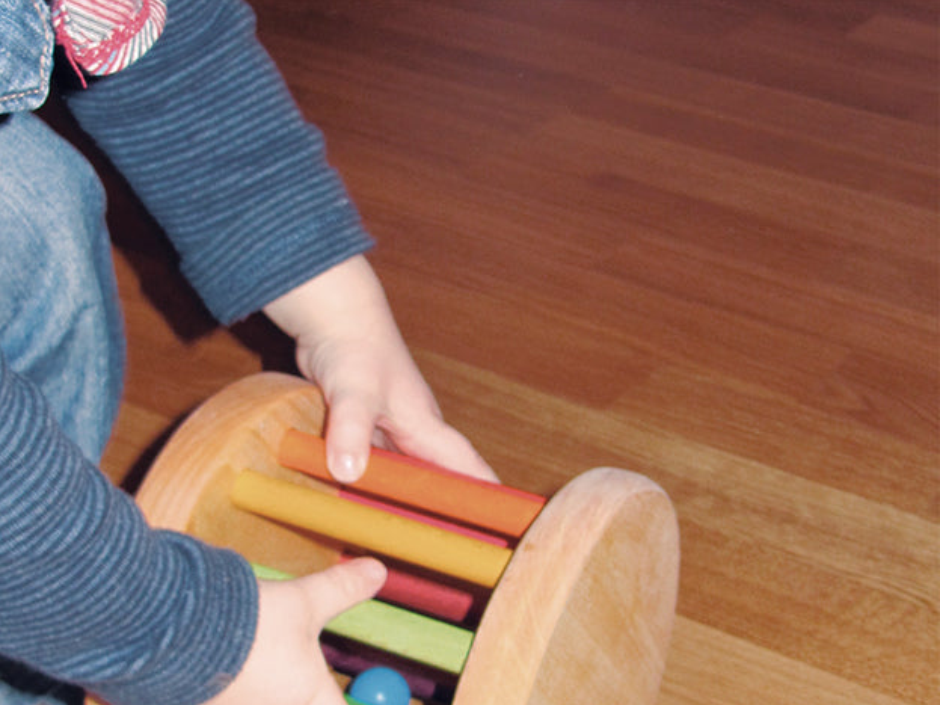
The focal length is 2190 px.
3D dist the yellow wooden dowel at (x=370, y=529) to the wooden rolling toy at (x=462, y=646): 4.8 centimetres
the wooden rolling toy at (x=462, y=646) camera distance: 68.5 centimetres
